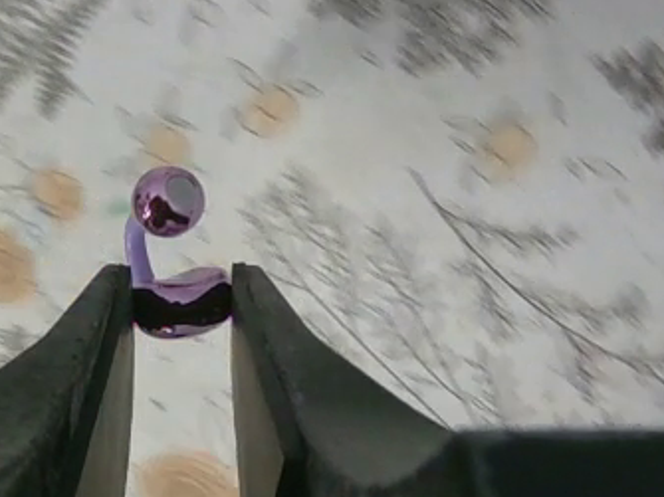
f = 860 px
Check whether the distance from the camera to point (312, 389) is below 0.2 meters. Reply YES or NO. YES
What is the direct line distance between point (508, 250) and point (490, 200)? 0.014 meters
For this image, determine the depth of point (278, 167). 0.241 meters
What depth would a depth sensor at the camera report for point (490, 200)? 0.230 meters
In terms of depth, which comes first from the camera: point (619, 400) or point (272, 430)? point (272, 430)
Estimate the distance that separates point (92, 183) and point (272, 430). 0.194 meters
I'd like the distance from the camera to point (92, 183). 0.258 meters
